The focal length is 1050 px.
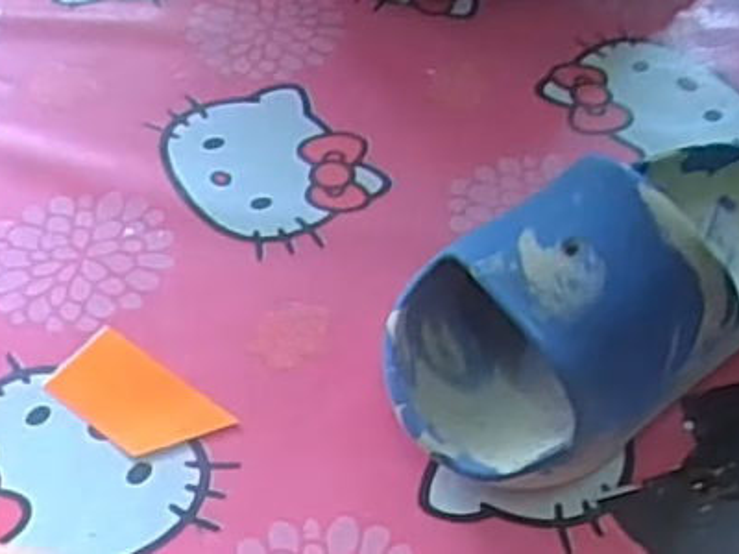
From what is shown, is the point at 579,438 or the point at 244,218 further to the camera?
the point at 244,218

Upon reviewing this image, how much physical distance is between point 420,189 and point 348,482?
128mm

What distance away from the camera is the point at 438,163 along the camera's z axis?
41.3cm

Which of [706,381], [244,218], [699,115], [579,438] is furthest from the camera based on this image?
[699,115]

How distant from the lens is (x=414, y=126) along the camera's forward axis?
1.396 ft

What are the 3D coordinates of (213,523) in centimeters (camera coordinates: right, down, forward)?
(-4.7, 7.5, 31.7)

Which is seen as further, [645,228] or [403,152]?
[403,152]

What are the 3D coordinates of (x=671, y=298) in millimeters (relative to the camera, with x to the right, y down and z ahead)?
(91, 6, 313)

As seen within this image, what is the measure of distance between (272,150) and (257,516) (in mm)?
156

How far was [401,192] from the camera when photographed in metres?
0.40

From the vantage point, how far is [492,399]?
0.33m

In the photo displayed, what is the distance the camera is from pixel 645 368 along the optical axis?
1.030ft

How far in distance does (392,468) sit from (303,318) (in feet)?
0.21

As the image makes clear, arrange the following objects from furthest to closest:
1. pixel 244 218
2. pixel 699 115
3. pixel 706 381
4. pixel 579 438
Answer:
pixel 699 115 → pixel 244 218 → pixel 706 381 → pixel 579 438

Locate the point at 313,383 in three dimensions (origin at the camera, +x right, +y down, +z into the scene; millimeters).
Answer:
(-19, 35, 347)

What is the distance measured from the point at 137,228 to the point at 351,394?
10.8cm

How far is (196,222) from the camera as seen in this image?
0.39 m

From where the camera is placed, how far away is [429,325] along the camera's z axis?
0.35 m

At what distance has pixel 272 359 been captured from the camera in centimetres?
35.3

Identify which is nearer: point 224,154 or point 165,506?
point 165,506

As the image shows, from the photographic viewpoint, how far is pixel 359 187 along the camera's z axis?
40.4cm

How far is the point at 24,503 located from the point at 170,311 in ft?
0.27
